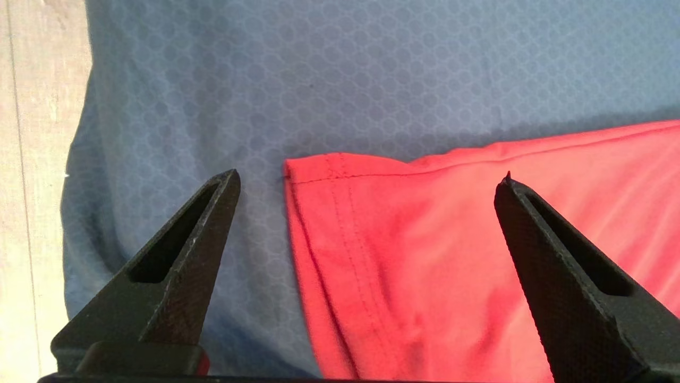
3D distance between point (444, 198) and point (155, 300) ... 13 cm
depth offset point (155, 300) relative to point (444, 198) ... -9 cm
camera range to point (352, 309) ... 16 cm
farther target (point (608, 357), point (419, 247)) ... point (419, 247)
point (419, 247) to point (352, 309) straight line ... 4 cm
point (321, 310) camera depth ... 16 cm
